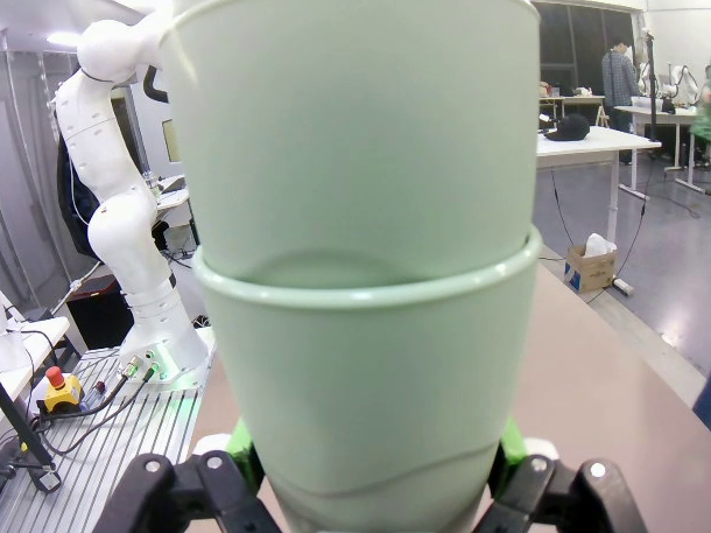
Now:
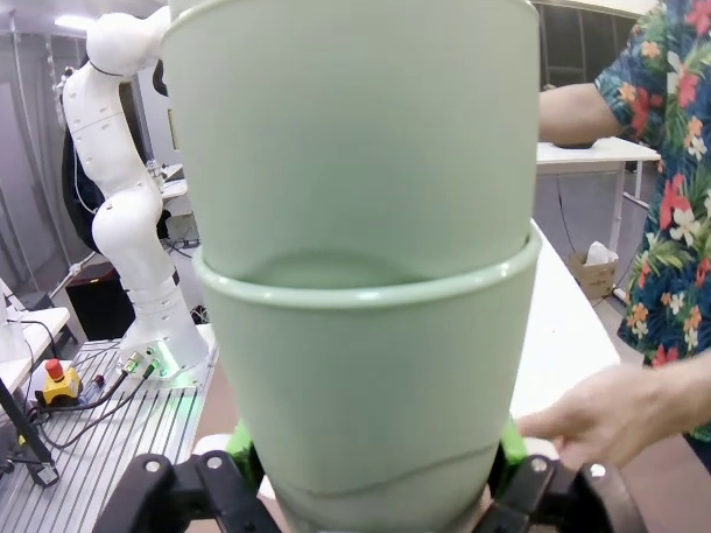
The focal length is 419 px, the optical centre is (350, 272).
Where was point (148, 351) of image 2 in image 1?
[147, 355]
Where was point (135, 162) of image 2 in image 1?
[129, 167]
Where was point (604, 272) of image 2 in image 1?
[603, 263]
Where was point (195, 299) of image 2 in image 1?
[194, 306]
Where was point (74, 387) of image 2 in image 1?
[75, 394]
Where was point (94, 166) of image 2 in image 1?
[89, 171]
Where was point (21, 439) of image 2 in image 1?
[24, 446]
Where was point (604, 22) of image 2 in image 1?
[593, 17]
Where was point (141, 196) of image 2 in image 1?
[136, 199]
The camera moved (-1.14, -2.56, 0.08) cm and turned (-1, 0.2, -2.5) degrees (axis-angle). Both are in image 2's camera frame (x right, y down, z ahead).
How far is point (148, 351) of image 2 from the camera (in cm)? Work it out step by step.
Match in image 1: (147, 355)
Lens distortion: too large to triangulate
Depth by eye ≈ 80.4 cm
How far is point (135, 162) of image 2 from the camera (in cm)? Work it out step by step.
Match in image 1: (129, 167)
Lens distortion: too large to triangulate
Depth by eye ≈ 71.6 cm
